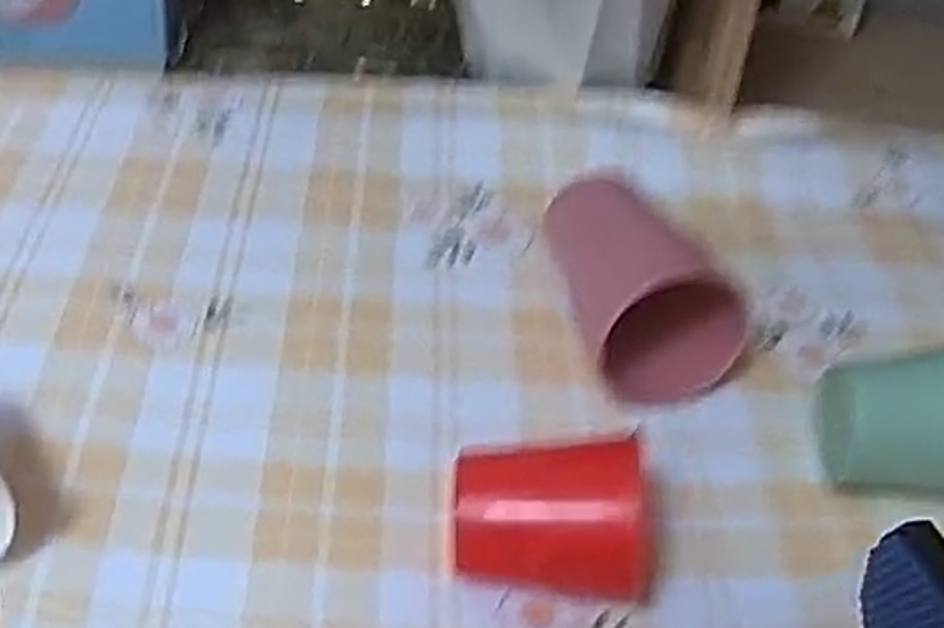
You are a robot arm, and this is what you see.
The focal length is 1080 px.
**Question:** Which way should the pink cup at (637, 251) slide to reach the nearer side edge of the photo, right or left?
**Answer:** right

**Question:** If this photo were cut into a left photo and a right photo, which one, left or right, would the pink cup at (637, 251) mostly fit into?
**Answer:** right

